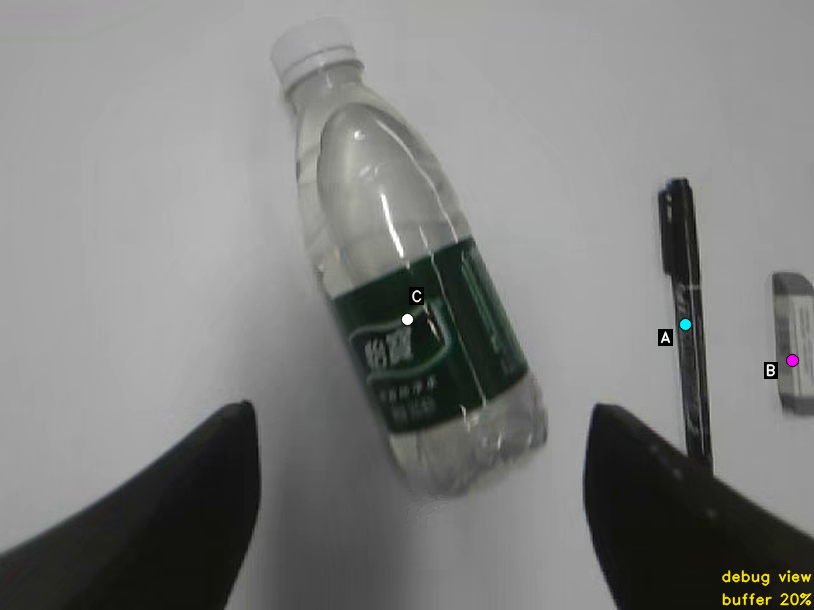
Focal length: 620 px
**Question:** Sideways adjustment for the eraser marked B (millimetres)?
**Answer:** The side-to-side move that centers the gripper on the eraser marked B is 172 millimetres to the right.

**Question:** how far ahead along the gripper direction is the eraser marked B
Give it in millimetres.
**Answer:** The axial distance from the jaws to the eraser marked B is 159 millimetres.

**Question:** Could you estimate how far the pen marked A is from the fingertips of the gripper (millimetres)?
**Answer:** Measured from the fingertips, the pen marked A is 206 millimetres away.

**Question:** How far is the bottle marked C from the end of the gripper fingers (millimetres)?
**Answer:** The straight-line distance between the gripper tips and the bottle marked C is 95 millimetres.

